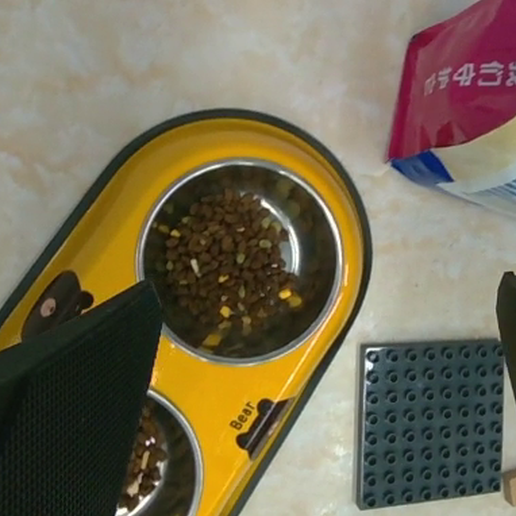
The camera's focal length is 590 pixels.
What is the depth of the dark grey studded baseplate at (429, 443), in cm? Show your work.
Physical size ≈ 12.8 cm
Edge pixels: (429, 342), (429, 500)
Size in the image = 500 − 342 = 158 px
Distance from the camera = focal length × physical size ÷ size in the image = 590 × 12.8 ÷ 158 = 47.8 cm
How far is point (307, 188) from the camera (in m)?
0.411
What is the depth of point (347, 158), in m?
0.463
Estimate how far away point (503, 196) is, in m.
0.405
